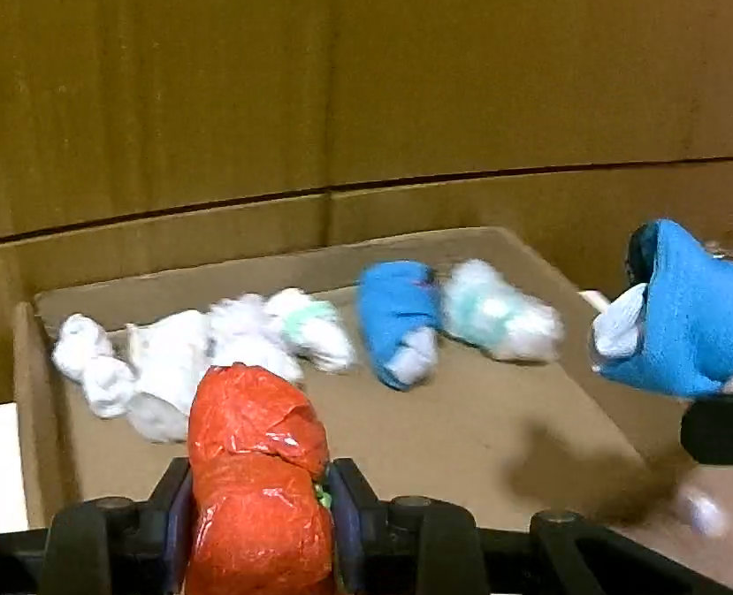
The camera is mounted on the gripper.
Query: Nearer to camera: the spot at pixel 445,231, or the spot at pixel 161,580? Tell me briefly.
Result: The spot at pixel 161,580.
Query: The spot at pixel 21,198: less than 500 millimetres from camera?
Result: Yes.
Query: Taking 200 millimetres as the threshold, is the spot at pixel 728,61 beyond it from the camera?
Result: Yes.
Query: depth of the spot at pixel 560,382
Measure in millimeters. Roughly is fine. Tell me briefly.
Result: Roughly 355 millimetres.
Query: Give me the range from the camera to the spot at pixel 243,58. Measure in millimeters. Roughly is fine. Tell me briefly.
Result: Roughly 296 millimetres.
Query: Estimate depth: the spot at pixel 287,25. Measure in millimeters. Roughly is fine. Tell me briefly.
Result: The depth is 295 millimetres.
